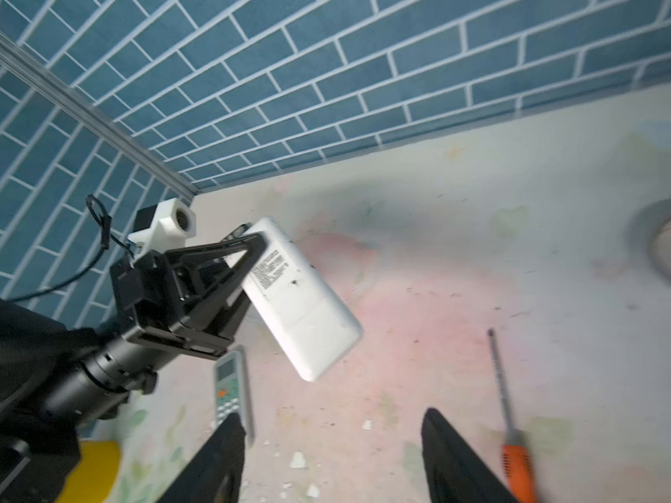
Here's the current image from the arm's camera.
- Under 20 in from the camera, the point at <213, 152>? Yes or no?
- no
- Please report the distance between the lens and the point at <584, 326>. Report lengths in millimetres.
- approx. 276 mm
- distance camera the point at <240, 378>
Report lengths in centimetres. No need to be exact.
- approx. 42 cm
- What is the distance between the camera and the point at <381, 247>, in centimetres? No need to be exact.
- approx. 42 cm
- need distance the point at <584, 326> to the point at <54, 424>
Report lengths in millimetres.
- approx. 458 mm
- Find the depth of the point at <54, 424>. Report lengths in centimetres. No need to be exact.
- approx. 20 cm
